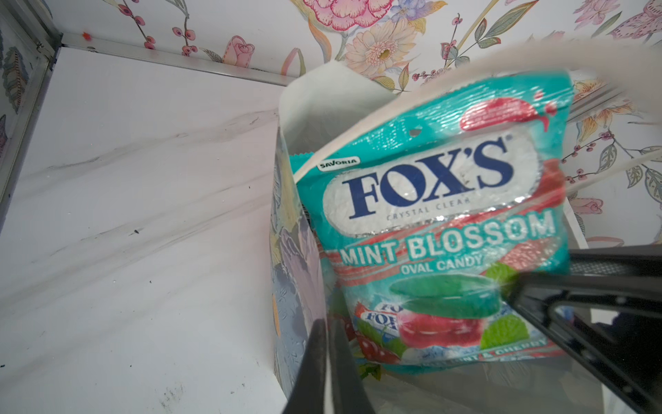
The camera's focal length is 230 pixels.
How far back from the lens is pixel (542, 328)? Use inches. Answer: Roughly 4.1in.
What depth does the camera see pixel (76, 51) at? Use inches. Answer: Roughly 13.4in.
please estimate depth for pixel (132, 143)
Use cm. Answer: Roughly 32.6cm.
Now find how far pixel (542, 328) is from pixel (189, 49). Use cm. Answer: Roughly 54.9cm.
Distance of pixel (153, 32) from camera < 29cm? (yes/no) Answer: No.
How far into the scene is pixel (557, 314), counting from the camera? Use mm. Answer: Roughly 102mm.
